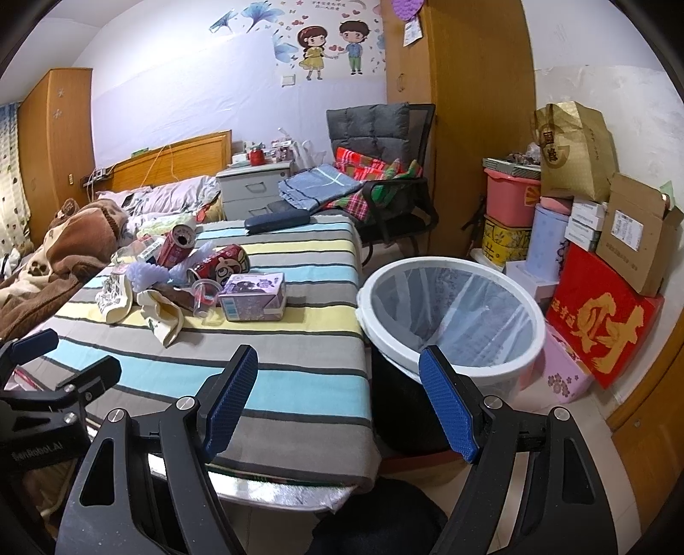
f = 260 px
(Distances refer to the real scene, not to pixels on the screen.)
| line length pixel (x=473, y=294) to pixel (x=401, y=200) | 568 millimeters |
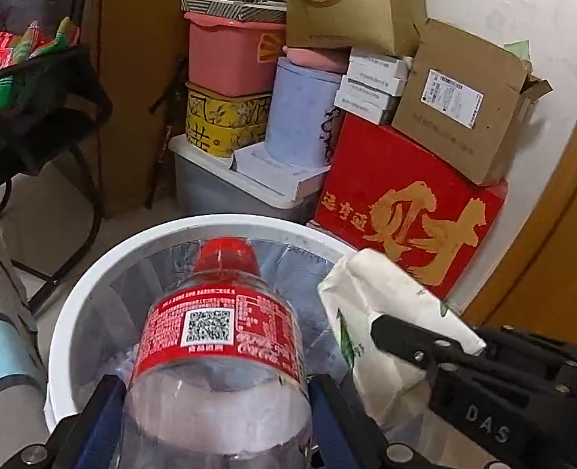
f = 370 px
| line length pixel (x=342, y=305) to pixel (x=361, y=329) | 17 millimeters |
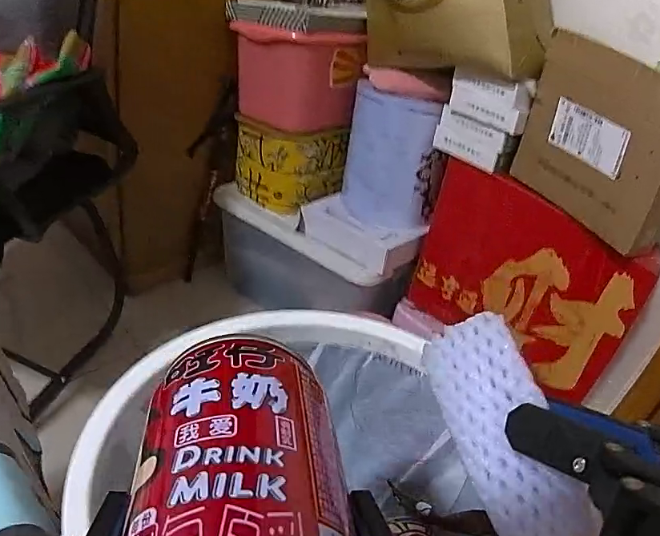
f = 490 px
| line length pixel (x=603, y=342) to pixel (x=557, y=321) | 85 millimeters |
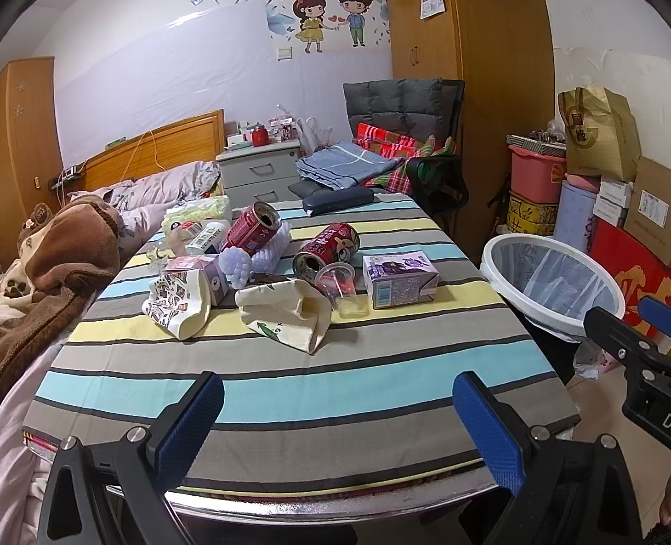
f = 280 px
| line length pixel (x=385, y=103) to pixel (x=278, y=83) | 871 millimeters |
